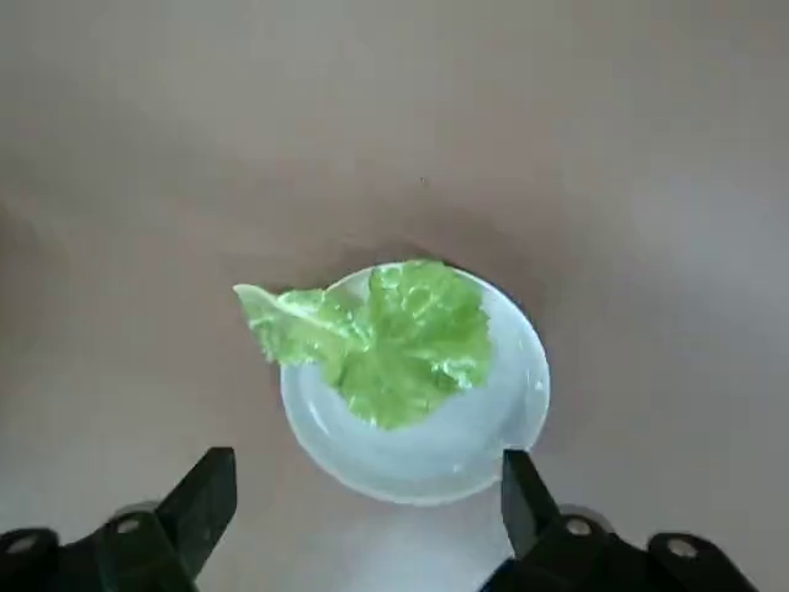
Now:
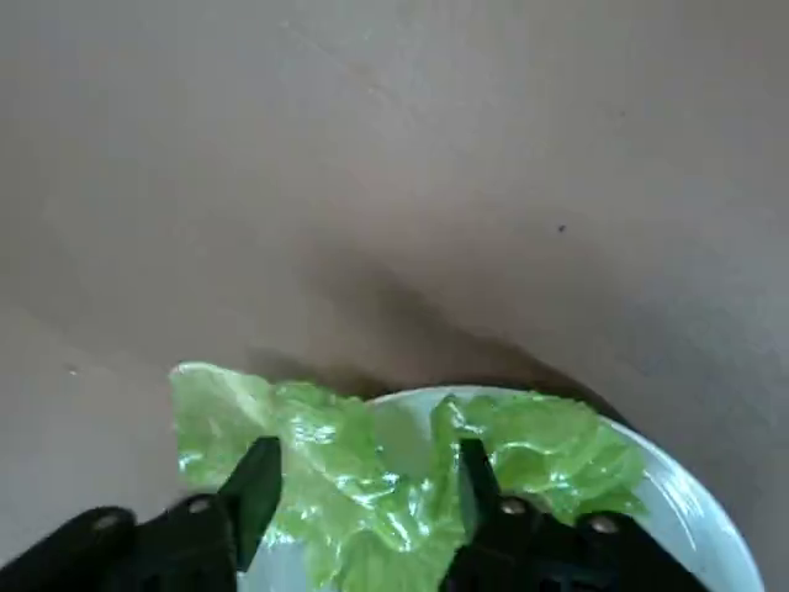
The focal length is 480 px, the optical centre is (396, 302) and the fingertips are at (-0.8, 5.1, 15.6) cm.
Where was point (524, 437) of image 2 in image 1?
[415, 283]
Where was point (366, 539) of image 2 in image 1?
[352, 358]
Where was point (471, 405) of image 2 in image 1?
[387, 274]
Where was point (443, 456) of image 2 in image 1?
[379, 306]
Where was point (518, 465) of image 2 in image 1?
[411, 297]
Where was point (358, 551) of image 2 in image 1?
[349, 366]
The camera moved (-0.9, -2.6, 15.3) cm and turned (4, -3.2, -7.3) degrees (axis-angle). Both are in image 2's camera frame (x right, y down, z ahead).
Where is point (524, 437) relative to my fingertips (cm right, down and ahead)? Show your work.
In image 1: (415, 283)
Lens distortion: small
With the camera's turn undone = (415, 283) rotated by (-4, 3.2, 7.3) degrees = (442, 321)
Shift in y = 321 - 437 = -116 px
Pixels from centre = 321 - 302 = 19 px
Depth = (focal length × move down - pixels from centre × move ahead) / shift = (480 × (-2.6) - 19 × 15.3) / (-116) = (-1248 - 290.7) / (-116) = -1538.7 / (-116) = 13.3 cm
Right of the camera = (x - centre x) × depth / focal length = (524 - 396) × 13.3 / 480 = 3.5 cm
Down from the camera = (y - centre y) × depth / focal length = (437 - 302) × 13.3 / 480 = 3.7 cm
From the fingertips = (right, down, depth) - fingertips = (3.5, 3.7, 13.3) - (-0.8, 5.1, 15.6) = (4.3, -1.4, -2.3) cm
Is that point where the fingertips would close? maybe
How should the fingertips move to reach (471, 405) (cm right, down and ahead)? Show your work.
In image 1: (387, 274)
Lens distortion: small
With the camera's turn undone = (387, 274) rotated by (-4, 3.2, 7.3) degrees = (415, 308)
Shift in y = 308 - 405 = -97 px
Pixels from centre = 308 - 302 = 6 px
Depth = (focal length × move down - pixels from centre × move ahead) / shift = (480 × (-2.6) - 6 × 15.3) / (-97) = (-1248 - 91.8) / (-97) = -1339.8 / (-97) = 13.8 cm
Right of the camera = (x - centre x) × depth / focal length = (471 - 396) × 13.8 / 480 = 2.2 cm
Down from the camera = (y - centre y) × depth / focal length = (405 - 302) × 13.8 / 480 = 3.0 cm
From the fingertips = (right, down, depth) - fingertips = (2.2, 3.0, 13.8) - (-0.8, 5.1, 15.6) = (3.0, -2.1, -1.8) cm
Is that point where the fingertips would close? no
